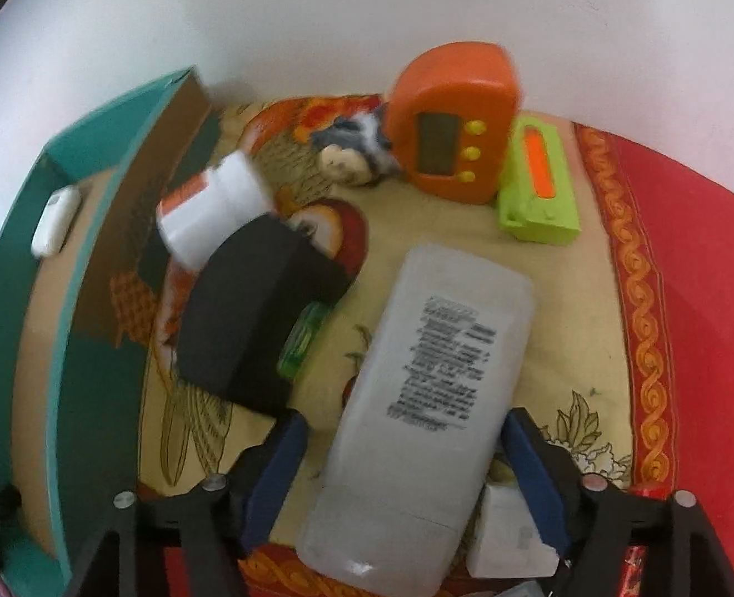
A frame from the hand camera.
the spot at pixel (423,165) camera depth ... 131 millimetres.
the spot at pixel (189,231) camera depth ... 119 millimetres.
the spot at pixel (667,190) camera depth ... 140 millimetres.
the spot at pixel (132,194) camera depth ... 122 millimetres.
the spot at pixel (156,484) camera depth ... 117 millimetres.
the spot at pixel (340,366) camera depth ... 129 millimetres.
